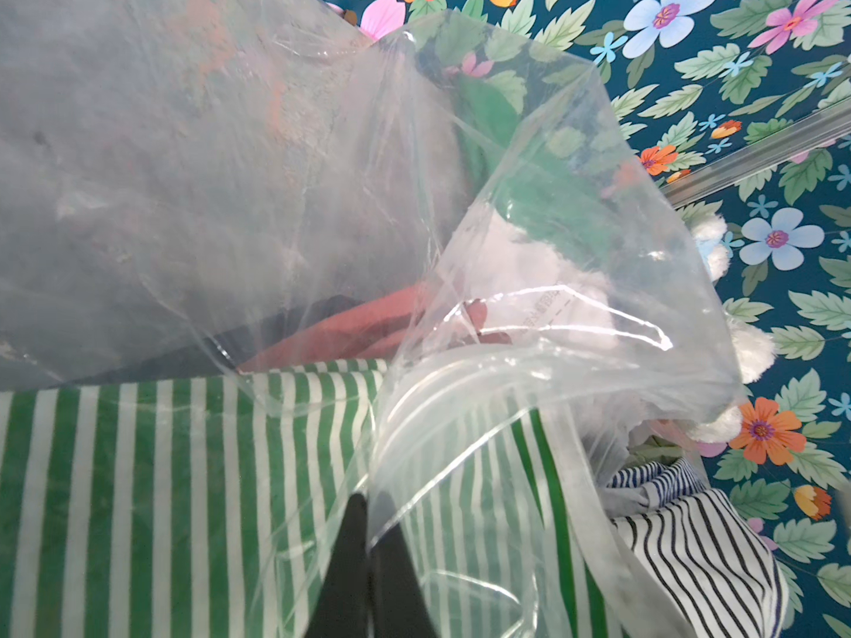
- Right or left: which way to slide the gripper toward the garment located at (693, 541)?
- right
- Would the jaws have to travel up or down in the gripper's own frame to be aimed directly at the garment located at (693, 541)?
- down
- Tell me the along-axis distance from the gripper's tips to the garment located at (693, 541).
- approx. 13.7 cm
